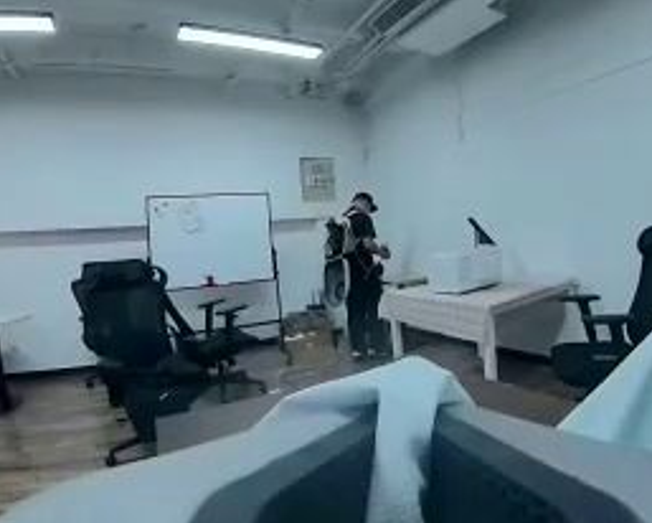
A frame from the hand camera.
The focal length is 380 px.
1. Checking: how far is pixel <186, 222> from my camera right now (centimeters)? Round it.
about 370 centimeters
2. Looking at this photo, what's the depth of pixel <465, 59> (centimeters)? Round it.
about 312 centimeters
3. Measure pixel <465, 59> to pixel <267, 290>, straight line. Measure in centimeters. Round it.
about 307 centimeters
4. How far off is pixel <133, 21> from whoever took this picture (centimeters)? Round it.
about 307 centimeters
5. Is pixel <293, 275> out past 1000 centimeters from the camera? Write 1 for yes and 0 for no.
0
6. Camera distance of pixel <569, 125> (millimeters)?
about 2282 millimeters
